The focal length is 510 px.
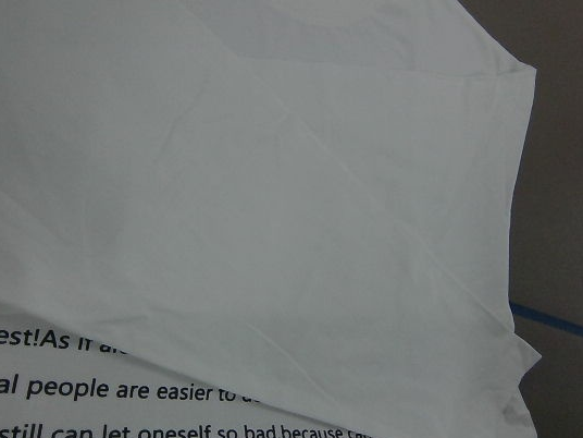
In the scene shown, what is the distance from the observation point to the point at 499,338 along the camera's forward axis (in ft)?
1.400

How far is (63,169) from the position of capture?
0.266 meters

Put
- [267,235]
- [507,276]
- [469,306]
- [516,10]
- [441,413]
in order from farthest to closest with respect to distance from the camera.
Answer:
[516,10] → [507,276] → [469,306] → [441,413] → [267,235]

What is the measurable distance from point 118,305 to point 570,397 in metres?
0.435

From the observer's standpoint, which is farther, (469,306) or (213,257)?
(469,306)

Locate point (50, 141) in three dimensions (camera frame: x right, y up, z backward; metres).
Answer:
(-0.126, 0.041, -0.265)

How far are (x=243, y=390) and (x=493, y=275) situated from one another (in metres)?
0.250

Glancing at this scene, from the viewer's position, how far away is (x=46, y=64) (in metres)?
0.270

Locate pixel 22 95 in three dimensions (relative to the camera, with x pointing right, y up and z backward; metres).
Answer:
(-0.139, 0.064, -0.262)

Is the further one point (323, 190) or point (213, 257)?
point (323, 190)

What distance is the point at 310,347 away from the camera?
33.0 cm

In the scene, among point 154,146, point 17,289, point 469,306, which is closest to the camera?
point 17,289

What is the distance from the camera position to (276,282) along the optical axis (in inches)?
12.76

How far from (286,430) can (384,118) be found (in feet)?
0.786

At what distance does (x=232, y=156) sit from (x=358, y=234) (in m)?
0.110

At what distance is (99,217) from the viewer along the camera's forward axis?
27.2 cm

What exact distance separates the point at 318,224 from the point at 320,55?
126 millimetres

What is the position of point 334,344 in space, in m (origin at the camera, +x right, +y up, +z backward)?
(0.029, -0.085, -0.340)

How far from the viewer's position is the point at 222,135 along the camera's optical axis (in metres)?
0.320

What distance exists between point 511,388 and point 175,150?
33.8cm

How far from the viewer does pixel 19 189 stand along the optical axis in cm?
25.4

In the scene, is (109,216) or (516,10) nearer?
(109,216)

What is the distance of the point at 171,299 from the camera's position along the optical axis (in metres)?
0.286
